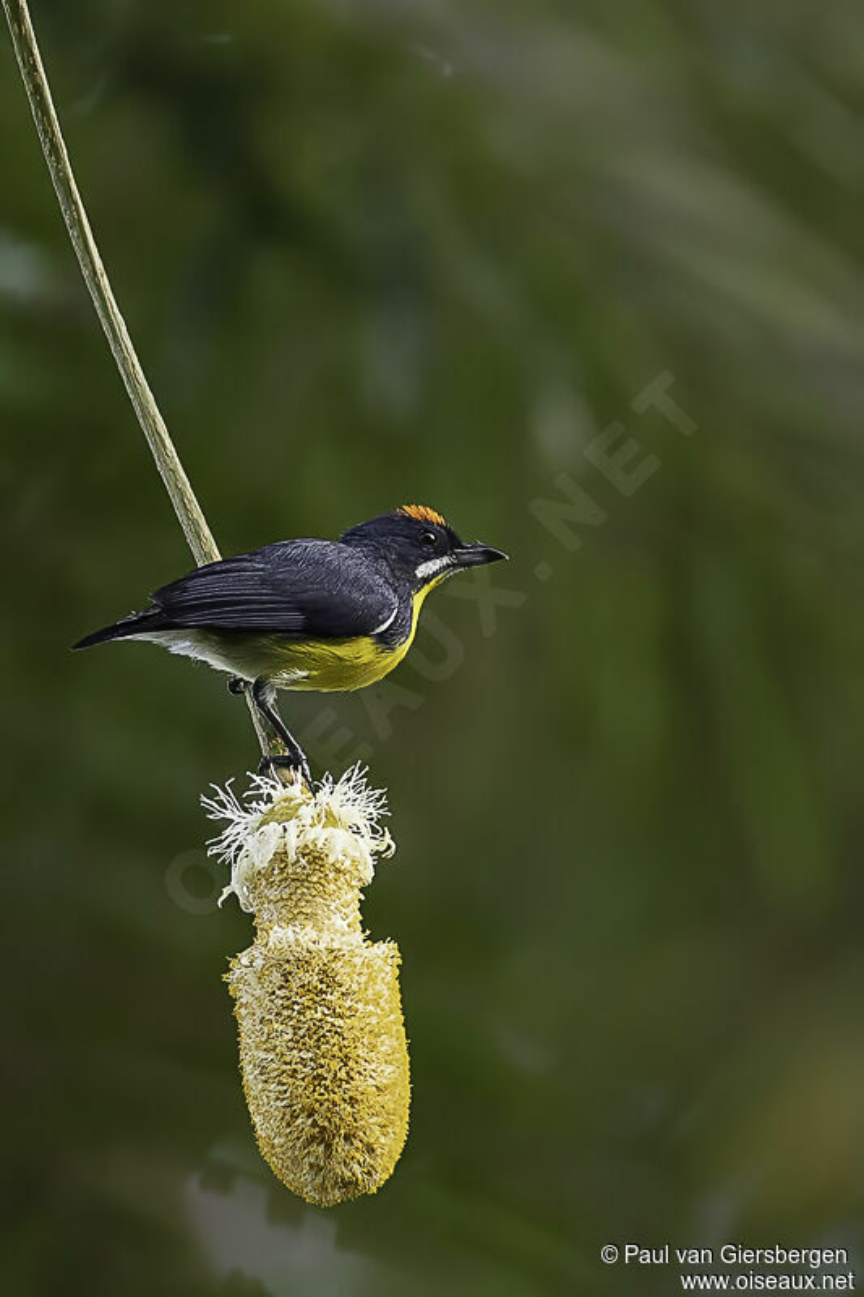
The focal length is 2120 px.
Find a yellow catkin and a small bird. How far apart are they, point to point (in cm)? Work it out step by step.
Yellow catkin: pixel (315, 988), depth ≈ 44.7 cm
Small bird: pixel (308, 608), depth ≈ 43.9 cm
Offset across the image ≈ 8.0 cm
Depth offset = 44.7 - 43.9 = 0.8 cm
Distance = √(offset across the image² + depth offset²) = √(8.0² + 0.8²) = 8.0 cm
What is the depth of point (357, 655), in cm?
44.8
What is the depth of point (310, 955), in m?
0.45
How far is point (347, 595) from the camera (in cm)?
44.6
